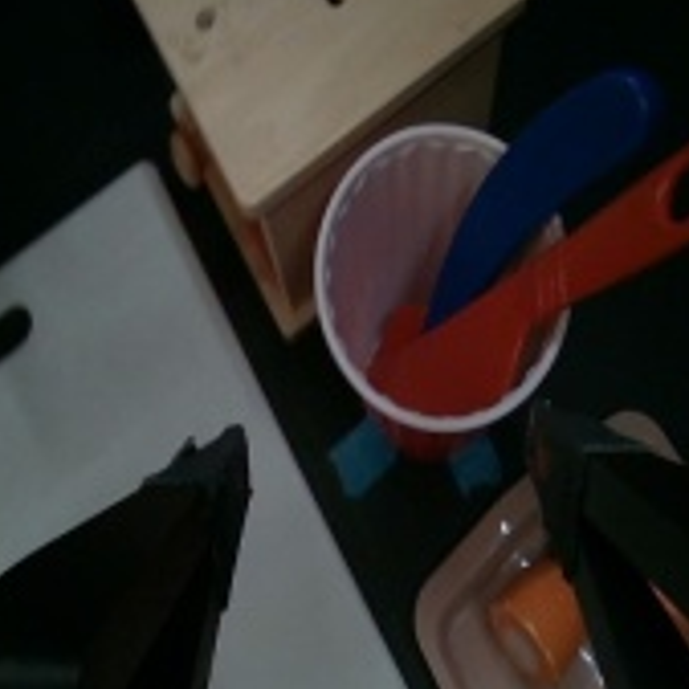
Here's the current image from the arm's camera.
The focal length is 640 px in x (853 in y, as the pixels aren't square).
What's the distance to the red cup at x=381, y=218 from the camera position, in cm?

roughly 30.0cm

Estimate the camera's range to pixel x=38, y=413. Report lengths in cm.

roughly 37.7cm

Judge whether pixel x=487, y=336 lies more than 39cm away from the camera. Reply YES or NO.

NO

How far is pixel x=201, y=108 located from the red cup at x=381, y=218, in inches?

roughly 3.5in

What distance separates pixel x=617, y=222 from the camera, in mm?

roughly 214mm

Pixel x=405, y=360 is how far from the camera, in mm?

roughly 306mm

